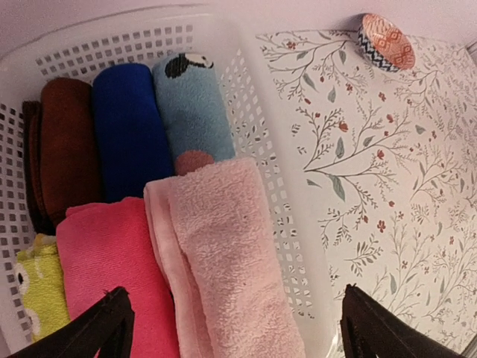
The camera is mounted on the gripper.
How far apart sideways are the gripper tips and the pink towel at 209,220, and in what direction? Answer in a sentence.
The left/right displacement of the pink towel at 209,220 relative to the tool tip is 0.6 in to the left.
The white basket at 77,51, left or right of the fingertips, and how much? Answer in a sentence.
Compared with the fingertips, the white basket sits off to the side by 6.1 in to the left.
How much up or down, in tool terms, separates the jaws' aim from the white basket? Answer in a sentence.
In the eye-in-hand camera, the up/down gap between the gripper's aim and the white basket is 4.4 in up.
